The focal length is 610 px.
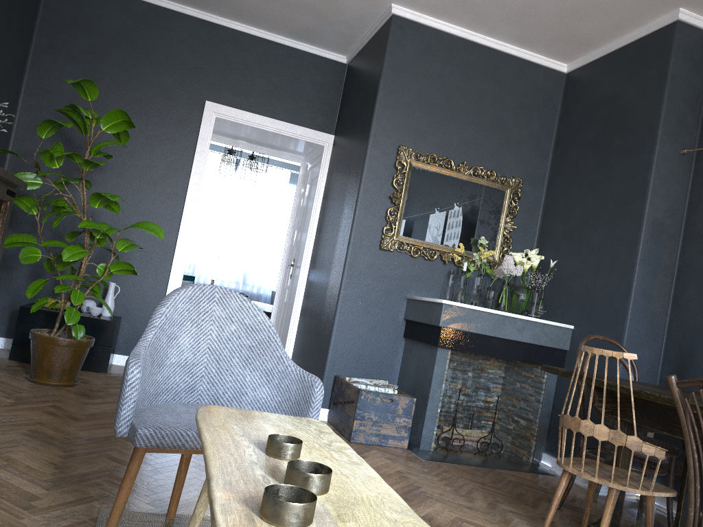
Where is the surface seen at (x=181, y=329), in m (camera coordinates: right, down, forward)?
(-0.57, 0.19, 2.03)

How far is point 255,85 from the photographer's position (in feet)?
17.2

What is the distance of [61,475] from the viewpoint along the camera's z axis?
2288 millimetres

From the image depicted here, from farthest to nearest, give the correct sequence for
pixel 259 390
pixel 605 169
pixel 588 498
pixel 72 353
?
pixel 605 169 > pixel 72 353 > pixel 588 498 > pixel 259 390

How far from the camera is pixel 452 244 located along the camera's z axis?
4531 mm

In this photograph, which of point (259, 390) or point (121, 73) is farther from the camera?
point (121, 73)

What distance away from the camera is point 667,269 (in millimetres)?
3772

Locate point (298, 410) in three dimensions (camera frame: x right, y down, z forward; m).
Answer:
(-0.18, 0.46, 2.05)

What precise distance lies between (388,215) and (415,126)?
0.70 m

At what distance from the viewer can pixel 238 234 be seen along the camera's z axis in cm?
968

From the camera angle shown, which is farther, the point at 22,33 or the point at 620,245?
the point at 22,33

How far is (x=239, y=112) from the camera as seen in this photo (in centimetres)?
517

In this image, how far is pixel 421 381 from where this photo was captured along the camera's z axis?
13.3 feet

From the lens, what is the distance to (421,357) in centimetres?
412

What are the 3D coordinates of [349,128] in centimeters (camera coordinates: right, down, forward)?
(-2, -118, 496)

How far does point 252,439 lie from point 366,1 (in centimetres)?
396

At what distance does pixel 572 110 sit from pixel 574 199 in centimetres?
75

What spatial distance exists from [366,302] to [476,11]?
7.13 feet

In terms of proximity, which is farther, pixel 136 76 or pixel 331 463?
pixel 136 76

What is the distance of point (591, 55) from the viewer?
4.52 m

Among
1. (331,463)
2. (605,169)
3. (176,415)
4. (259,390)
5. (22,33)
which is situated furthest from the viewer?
(22,33)

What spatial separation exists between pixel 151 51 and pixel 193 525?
4.58m

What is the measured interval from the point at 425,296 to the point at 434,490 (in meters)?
1.72
